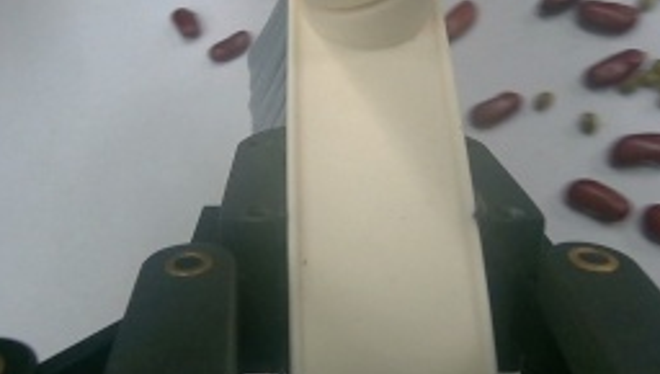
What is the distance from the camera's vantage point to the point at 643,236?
136 mm

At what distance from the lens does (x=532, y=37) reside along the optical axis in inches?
6.62

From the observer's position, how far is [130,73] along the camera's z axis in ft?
0.710

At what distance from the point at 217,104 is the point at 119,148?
0.133ft

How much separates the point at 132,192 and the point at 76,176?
0.093 ft

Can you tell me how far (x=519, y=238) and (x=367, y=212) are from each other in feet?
0.072

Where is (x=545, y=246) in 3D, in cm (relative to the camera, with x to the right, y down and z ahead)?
(3.0, 0.8, 8.0)

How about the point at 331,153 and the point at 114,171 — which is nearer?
the point at 331,153

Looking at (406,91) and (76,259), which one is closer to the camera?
(406,91)

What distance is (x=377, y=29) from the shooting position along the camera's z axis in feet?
0.293

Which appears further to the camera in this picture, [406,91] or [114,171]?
[114,171]

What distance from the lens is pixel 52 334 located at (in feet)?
0.585

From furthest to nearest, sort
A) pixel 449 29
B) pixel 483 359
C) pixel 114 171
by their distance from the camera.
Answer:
1. pixel 114 171
2. pixel 449 29
3. pixel 483 359

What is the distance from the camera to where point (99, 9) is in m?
0.239

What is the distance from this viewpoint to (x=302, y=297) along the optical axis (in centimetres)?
7.4

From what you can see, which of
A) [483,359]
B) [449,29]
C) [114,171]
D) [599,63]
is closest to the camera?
[483,359]

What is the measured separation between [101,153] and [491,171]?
0.158 metres

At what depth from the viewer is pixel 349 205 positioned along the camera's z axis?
0.080m

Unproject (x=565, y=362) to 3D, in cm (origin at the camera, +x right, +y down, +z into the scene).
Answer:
(2.9, 2.2, 7.0)

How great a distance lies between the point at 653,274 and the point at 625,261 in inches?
2.71

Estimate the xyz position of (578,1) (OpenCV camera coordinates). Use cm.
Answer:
(7.4, -5.5, 16.8)

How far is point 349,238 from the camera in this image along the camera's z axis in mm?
77

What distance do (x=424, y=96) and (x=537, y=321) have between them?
37mm
